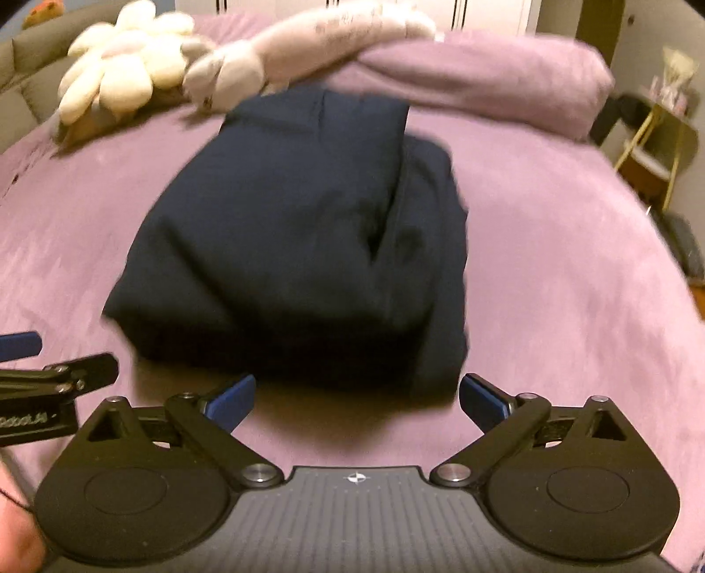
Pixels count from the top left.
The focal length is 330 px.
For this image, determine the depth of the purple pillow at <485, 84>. 52.8 cm.
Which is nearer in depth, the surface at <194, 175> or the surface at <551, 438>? The surface at <551, 438>.
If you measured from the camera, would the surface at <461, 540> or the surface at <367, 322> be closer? The surface at <461, 540>.
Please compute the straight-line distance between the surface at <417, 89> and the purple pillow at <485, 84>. 14.4 cm.
